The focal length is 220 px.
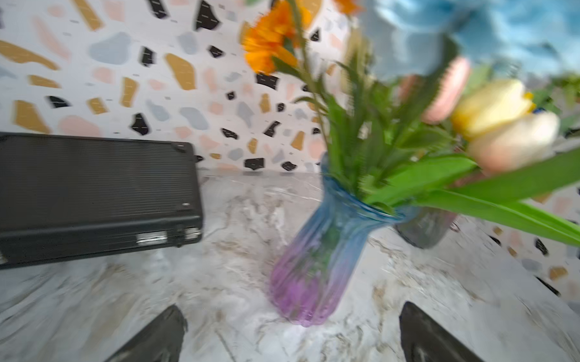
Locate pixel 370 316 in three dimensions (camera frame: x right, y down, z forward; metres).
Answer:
(0.131, 0.207, 0.341)

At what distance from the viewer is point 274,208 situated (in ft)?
1.565

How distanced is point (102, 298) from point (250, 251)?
199 millimetres

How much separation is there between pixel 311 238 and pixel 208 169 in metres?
0.352

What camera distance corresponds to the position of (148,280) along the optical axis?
0.962 feet

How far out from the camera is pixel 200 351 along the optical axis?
0.248 m

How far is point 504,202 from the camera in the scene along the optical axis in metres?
0.138

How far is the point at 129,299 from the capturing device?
27.0 centimetres

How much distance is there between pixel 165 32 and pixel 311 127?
0.331m

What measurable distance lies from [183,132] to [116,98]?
0.111 metres

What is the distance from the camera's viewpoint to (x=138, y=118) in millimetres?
398

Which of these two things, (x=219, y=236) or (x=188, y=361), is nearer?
(x=188, y=361)

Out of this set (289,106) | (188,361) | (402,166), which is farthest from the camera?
(289,106)

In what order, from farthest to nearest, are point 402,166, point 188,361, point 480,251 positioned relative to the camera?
point 480,251
point 188,361
point 402,166

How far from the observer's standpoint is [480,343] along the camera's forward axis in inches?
14.14

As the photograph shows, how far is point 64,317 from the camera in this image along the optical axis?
0.784 feet

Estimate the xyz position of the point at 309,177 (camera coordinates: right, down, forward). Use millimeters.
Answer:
(57, -9, 619)

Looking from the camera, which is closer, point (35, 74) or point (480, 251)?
point (35, 74)

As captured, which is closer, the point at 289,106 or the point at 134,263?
the point at 134,263

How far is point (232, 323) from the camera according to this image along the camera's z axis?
281 millimetres

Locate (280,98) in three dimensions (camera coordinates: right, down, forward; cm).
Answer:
(-2.0, -16.5, 47.6)

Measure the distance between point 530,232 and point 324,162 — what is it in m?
0.143

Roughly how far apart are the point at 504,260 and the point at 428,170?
2.218ft
